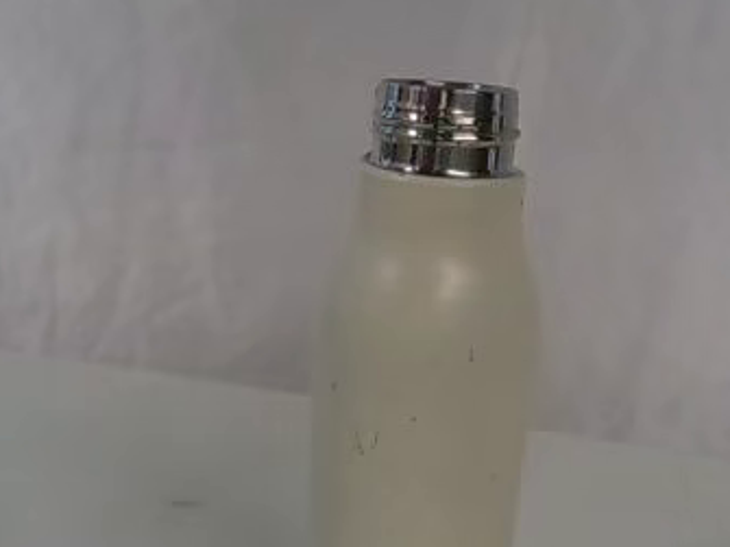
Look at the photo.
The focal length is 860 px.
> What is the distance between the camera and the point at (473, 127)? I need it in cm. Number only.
21.8
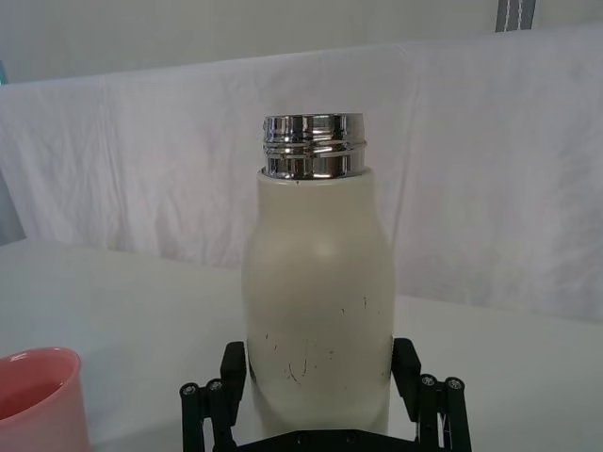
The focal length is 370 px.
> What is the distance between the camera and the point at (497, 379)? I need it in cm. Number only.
31.7
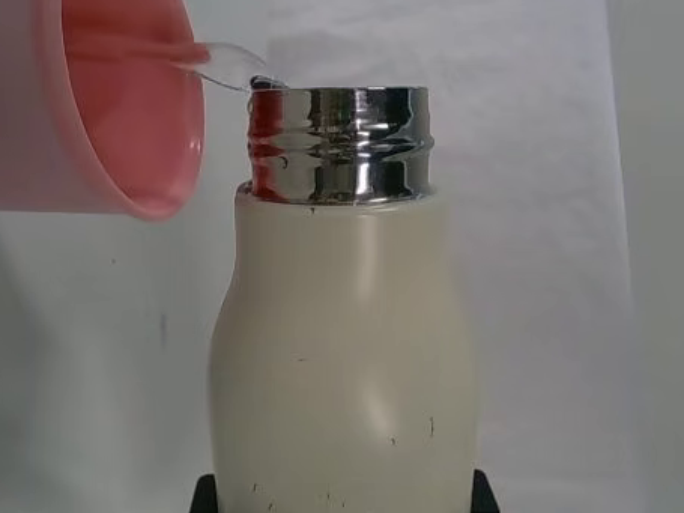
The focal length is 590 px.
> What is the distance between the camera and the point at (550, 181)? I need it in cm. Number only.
52.9
